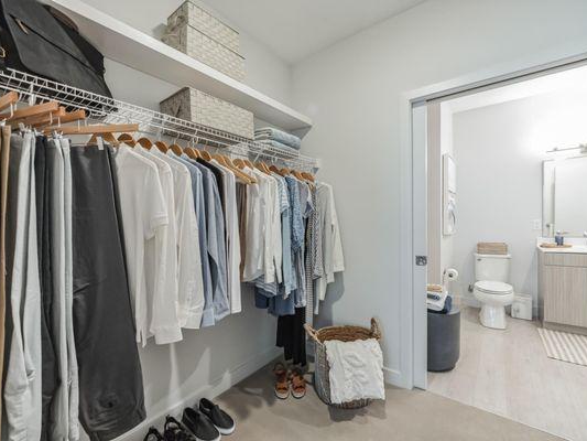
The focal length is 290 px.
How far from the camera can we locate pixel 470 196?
3.80 meters

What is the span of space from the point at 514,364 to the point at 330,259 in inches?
69.6

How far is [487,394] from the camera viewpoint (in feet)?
6.31

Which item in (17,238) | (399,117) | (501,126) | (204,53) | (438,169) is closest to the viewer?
(17,238)

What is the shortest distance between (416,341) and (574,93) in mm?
3340

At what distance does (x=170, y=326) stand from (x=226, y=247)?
42 cm

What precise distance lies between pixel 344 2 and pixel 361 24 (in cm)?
27

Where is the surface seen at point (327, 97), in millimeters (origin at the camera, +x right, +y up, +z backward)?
(275, 985, -2310)

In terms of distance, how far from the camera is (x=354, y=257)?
2.19 m

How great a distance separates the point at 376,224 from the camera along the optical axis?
2084 millimetres

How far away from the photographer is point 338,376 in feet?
5.58

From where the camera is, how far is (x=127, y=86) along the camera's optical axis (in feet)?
4.96

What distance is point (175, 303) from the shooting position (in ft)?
3.64

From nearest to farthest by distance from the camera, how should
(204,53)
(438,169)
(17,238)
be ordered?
(17,238) → (204,53) → (438,169)

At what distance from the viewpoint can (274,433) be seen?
159 centimetres

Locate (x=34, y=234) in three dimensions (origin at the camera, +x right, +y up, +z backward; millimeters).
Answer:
(-758, -40, -851)

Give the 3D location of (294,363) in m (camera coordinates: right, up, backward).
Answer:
(0.01, -1.03, -2.09)

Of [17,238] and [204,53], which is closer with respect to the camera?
[17,238]

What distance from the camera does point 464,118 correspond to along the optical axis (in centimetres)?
381

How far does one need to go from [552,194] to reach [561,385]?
220 centimetres

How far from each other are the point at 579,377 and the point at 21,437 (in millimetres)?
3158

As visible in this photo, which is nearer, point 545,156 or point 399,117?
point 399,117

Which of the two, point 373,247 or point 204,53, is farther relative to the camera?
point 373,247
